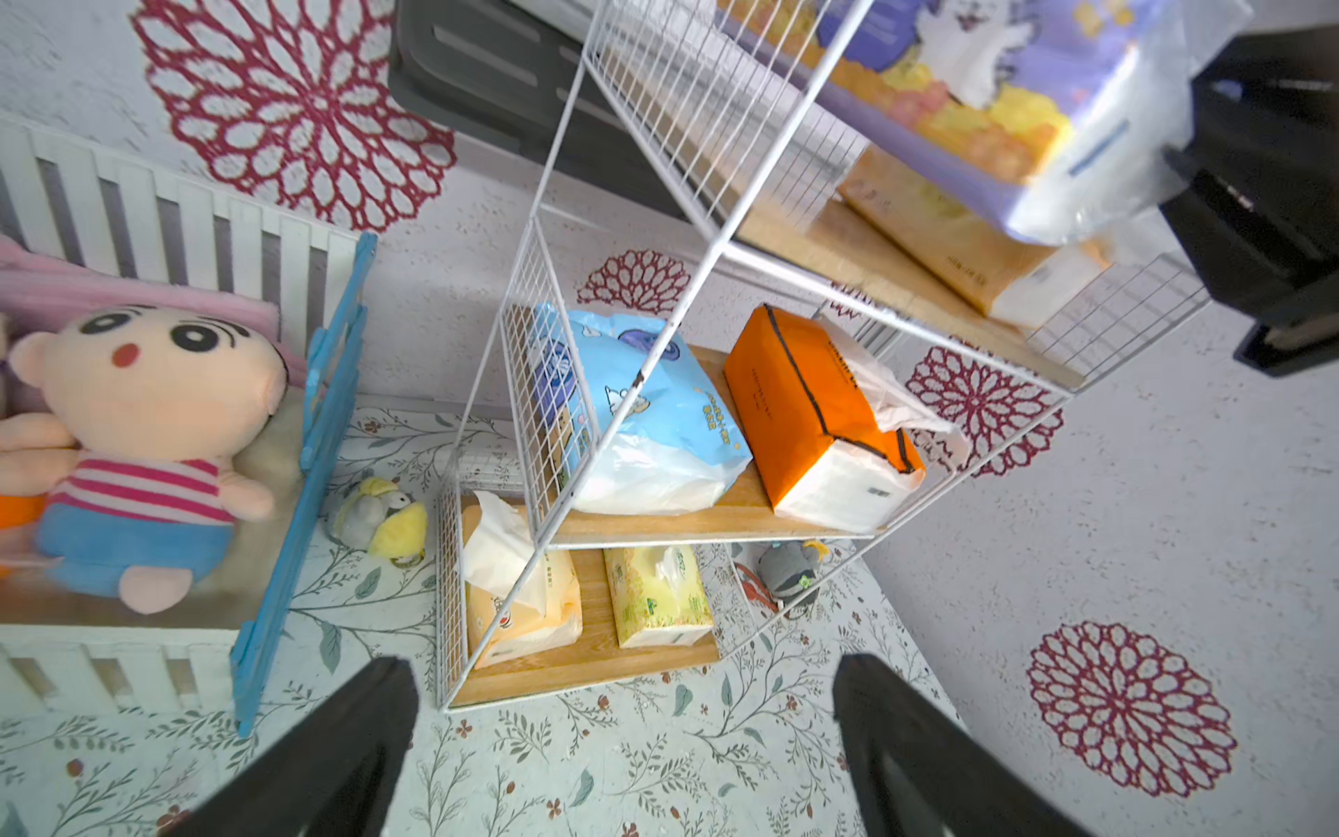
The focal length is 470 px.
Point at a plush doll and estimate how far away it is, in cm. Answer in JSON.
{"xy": [164, 385], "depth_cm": 27.3}
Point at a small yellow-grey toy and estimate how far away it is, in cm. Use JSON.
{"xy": [379, 521], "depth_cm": 40.5}
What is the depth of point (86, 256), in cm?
35.3
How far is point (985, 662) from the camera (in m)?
0.683
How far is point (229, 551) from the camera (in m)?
0.324
